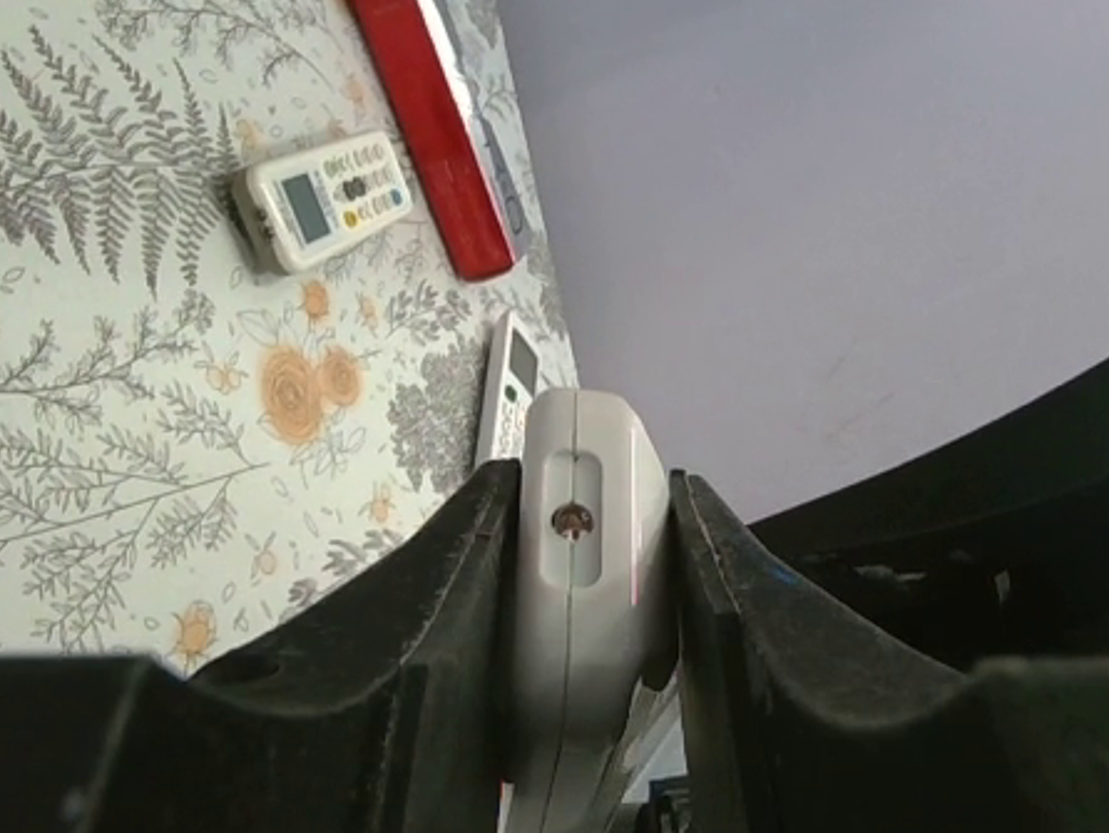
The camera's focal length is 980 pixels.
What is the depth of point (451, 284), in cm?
60.4
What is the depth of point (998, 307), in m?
0.730
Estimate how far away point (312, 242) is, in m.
0.433
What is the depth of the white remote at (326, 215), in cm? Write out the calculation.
Actual span ≈ 4.8 cm
Edge pixels: (303, 152), (341, 253)
Span in the image = √((341 − 303)² + (253 − 152)²) = 108 px
Depth = focal length × actual span / span in the image = 980 × 4.8 / 108 = 43.6 cm
